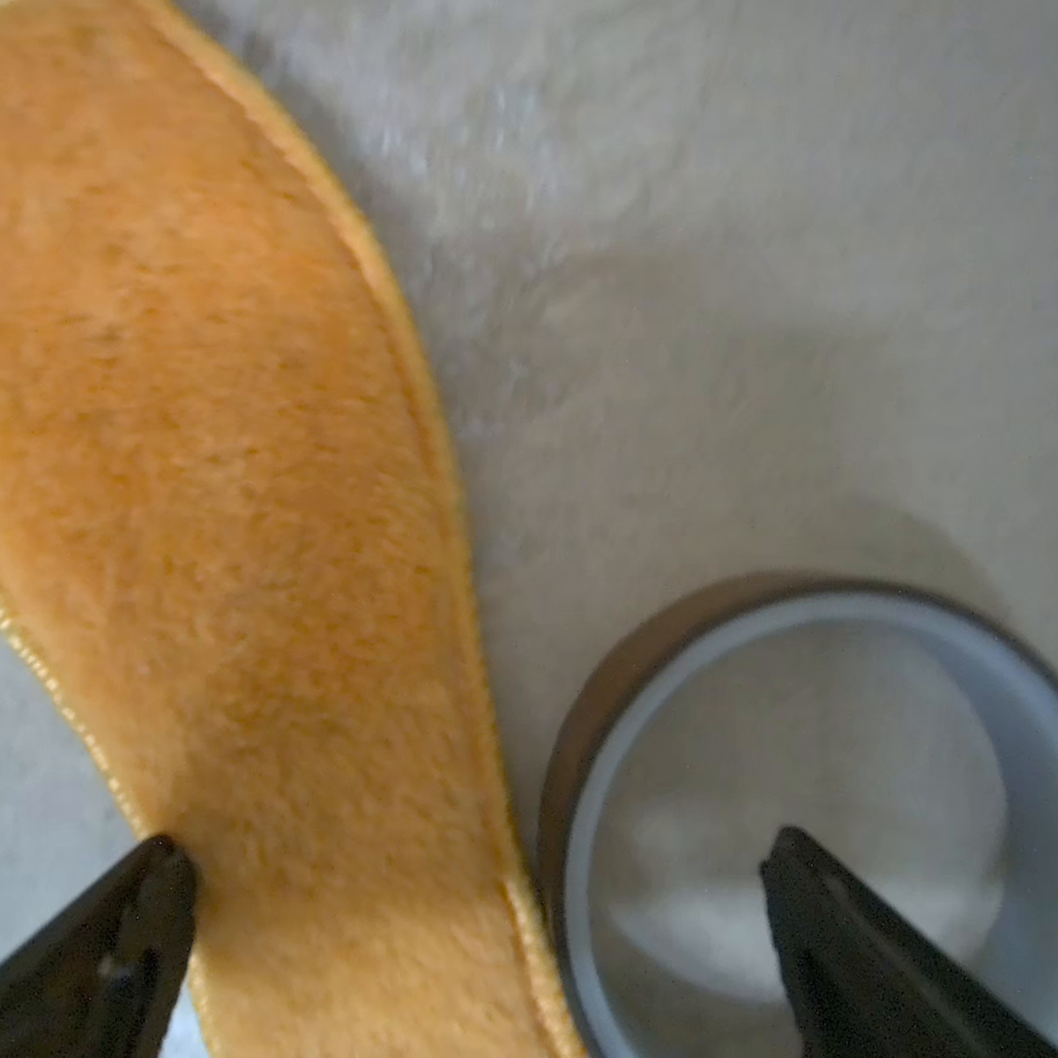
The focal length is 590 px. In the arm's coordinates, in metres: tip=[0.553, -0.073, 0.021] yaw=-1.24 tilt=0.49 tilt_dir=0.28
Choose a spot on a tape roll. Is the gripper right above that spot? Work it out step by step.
Tape roll: pixel (1053, 957)
Spot straight below the gripper: (474, 867)
Offset right in the picture ≈ 0.094 m
Offset up in the picture ≈ -0.013 m
Picture right, in the arm's axes = (cos(yaw), sin(yaw)) = (cos(-1.24), sin(-1.24)) = (0.325, -0.946)
Picture up, in the arm's axes = (-sin(yaw), cos(yaw)) = (0.946, 0.325)
Move = offset right × picture right + offset up × picture up = 0.094 × (0.325, -0.946) + (-0.013) × (0.946, 0.325) = (0.018, -0.093) m
Goal = tip + move = (0.553, -0.073) + (0.018, -0.093) = (0.571, -0.166) m
Distance to move = √(0.018² + (-0.093)²) = 0.095 m
Lined up (within 0.02 m)? 0.095 ≥ 0.02, so no
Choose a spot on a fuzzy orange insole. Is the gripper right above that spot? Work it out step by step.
Fuzzy orange insole: pixel (189, 446)
Spot straight below the gripper: (474, 867)
Offset right in the picture ≈ -0.044 m
Offset up in the picture ≈ 0.062 m
Picture right, in the arm's axes = (cos(yaw), sin(yaw)) = (cos(-1.24), sin(-1.24)) = (0.325, -0.946)
Picture up, in the arm's axes = (-sin(yaw), cos(yaw)) = (0.946, 0.325)
Move = offset right × picture right + offset up × picture up = -0.044 × (0.325, -0.946) + 0.062 × (0.946, 0.325) = (0.044, 0.062) m
Goal = tip + move = (0.553, -0.073) + (0.044, 0.062) = (0.597, -0.011) m
Distance to move = √(0.044² + 0.062²) = 0.076 m
Lined up (within 0.02 m)? 0.076 ≥ 0.02, so no
